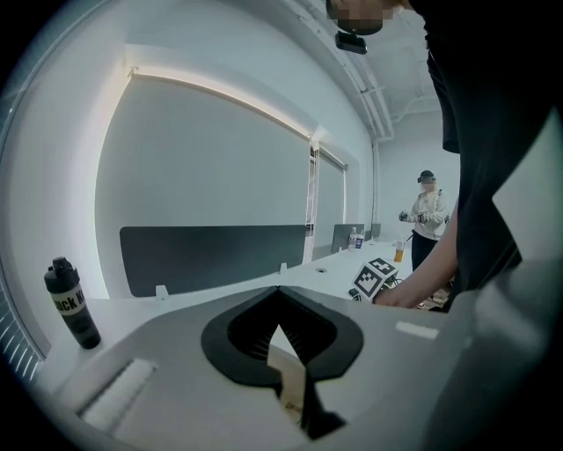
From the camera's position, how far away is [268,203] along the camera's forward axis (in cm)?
81.1

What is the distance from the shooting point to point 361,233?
1.25 meters

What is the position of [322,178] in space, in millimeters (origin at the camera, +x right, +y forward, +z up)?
(418, 1238, 449)

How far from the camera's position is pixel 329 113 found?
98.1 cm

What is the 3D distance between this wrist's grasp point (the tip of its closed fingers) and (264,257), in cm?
49.9

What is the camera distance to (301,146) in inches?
37.94

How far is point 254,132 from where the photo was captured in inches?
27.35

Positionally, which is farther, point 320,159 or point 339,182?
point 339,182

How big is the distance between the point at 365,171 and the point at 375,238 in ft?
3.62

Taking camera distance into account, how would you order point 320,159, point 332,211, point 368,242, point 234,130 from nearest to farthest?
point 234,130, point 320,159, point 332,211, point 368,242

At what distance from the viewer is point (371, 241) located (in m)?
1.67

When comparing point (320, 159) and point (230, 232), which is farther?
point (320, 159)

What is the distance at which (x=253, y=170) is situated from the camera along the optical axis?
0.72 metres

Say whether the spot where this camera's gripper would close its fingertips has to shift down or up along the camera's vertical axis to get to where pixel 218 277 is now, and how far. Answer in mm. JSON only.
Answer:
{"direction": "down", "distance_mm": 156}

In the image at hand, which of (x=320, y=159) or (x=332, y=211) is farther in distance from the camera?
(x=332, y=211)

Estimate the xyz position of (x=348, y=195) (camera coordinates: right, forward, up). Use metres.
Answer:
(0.877, 1.565, 0.368)

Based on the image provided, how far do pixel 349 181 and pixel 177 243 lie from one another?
1.82m

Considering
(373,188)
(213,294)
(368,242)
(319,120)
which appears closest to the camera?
(213,294)

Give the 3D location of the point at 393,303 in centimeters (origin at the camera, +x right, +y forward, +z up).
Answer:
(22.2, 18.9, -15.6)

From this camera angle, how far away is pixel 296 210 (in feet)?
3.23

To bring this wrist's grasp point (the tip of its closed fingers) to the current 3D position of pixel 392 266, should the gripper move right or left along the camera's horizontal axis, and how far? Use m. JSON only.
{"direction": "right", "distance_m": 0.257}

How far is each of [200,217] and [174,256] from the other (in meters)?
0.24

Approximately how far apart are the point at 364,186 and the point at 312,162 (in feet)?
3.19

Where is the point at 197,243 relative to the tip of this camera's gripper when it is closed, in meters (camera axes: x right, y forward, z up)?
(-0.288, 0.298, -0.013)

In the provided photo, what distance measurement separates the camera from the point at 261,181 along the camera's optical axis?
763mm

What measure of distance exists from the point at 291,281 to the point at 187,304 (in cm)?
43.5

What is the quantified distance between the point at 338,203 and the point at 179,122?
157.5cm
